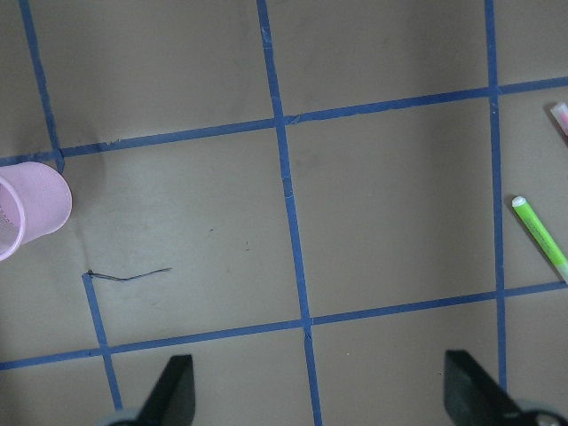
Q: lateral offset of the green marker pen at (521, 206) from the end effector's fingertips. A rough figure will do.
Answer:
right: 10 in
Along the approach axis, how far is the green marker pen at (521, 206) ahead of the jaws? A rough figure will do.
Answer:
12 in
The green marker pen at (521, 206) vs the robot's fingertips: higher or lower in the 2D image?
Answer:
higher
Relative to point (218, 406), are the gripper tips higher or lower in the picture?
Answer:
higher
